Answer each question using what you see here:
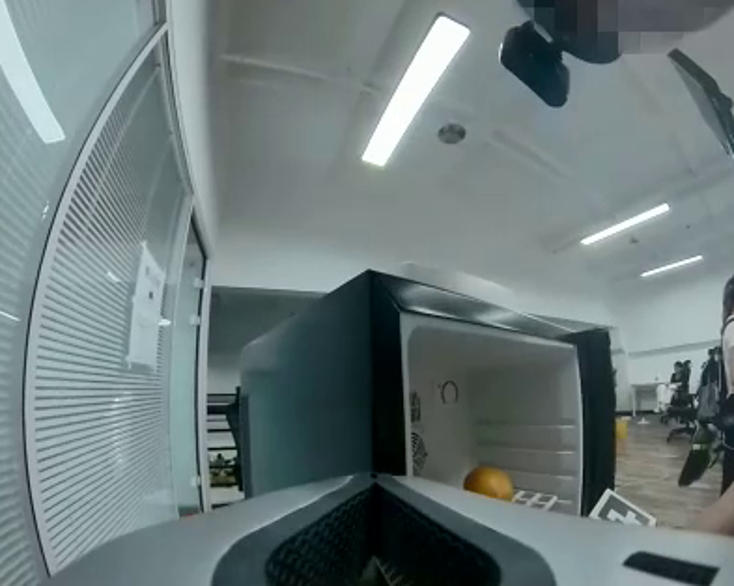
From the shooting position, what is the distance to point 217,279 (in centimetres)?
249.1

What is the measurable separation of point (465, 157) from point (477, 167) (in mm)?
210

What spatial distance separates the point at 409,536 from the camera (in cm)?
7.1

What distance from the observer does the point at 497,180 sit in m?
3.188

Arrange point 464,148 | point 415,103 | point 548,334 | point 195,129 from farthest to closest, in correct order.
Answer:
1. point 464,148
2. point 415,103
3. point 195,129
4. point 548,334

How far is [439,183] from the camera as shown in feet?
10.788

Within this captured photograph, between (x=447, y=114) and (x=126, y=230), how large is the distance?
271.0 cm

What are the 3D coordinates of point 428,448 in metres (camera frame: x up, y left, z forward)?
(-0.253, -0.102, 0.410)

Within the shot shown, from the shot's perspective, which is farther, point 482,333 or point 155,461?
point 155,461

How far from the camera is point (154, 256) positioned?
1120 mm

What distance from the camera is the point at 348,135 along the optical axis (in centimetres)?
259.8

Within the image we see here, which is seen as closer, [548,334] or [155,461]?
[548,334]

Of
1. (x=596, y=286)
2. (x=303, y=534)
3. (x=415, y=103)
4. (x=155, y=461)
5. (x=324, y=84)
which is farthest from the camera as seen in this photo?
(x=596, y=286)

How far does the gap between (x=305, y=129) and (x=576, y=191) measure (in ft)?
11.003

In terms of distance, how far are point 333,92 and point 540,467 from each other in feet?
9.016

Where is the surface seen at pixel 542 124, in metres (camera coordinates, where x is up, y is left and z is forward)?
(1.752, -1.722, 2.425)

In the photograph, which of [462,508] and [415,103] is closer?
[462,508]

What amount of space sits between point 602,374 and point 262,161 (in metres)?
3.197

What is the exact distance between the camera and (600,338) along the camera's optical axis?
1.179 ft

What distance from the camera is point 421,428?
0.413 meters

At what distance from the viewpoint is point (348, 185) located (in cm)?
322.8

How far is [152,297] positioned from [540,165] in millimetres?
3782

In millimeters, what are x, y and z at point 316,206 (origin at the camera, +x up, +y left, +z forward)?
(990, 565, 3165)
